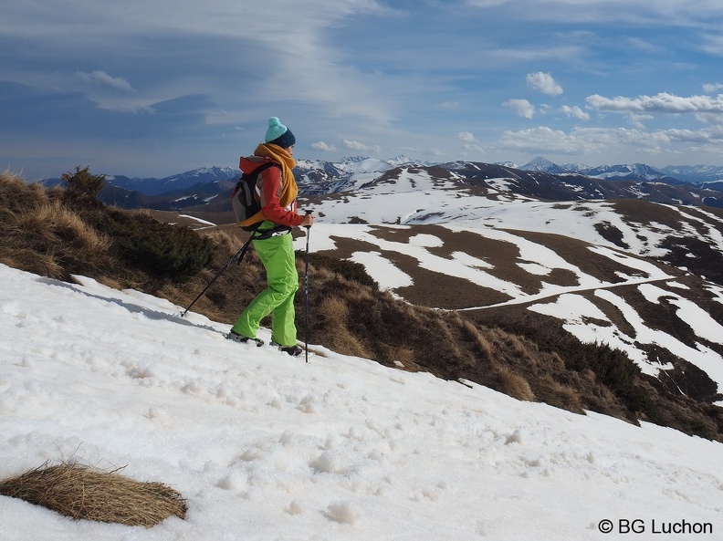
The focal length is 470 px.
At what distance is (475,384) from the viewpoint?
1190cm

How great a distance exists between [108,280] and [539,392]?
1139 centimetres

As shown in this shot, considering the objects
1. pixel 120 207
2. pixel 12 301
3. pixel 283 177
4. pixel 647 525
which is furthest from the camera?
pixel 120 207

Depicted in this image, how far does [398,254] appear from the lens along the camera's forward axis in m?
47.0

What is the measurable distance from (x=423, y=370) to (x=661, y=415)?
30.4 ft

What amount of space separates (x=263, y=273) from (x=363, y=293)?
317 cm

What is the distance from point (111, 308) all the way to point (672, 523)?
321 inches

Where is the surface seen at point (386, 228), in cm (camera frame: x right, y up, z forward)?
(333, 557, 6238)

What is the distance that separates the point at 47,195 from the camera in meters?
12.0

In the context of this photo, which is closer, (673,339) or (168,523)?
(168,523)

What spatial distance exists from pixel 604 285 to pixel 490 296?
1745cm

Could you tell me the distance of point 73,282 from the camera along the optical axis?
29.5 ft

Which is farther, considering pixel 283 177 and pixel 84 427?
pixel 283 177

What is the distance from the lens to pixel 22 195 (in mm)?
11320

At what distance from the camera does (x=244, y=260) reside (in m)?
14.5

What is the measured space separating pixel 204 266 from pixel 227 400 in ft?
27.0

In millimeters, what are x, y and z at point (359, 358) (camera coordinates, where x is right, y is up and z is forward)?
(-52, -1980, 10625)

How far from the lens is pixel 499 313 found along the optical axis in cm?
3306

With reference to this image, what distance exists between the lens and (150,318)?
7.68 meters

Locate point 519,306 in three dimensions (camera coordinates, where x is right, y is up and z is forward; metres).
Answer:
(11.93, -2.75, 35.41)

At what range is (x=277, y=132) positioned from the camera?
762 centimetres

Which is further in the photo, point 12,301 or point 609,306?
point 609,306

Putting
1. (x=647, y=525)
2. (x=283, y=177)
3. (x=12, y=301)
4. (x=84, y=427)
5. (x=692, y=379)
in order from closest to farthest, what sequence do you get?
(x=84, y=427) → (x=647, y=525) → (x=12, y=301) → (x=283, y=177) → (x=692, y=379)
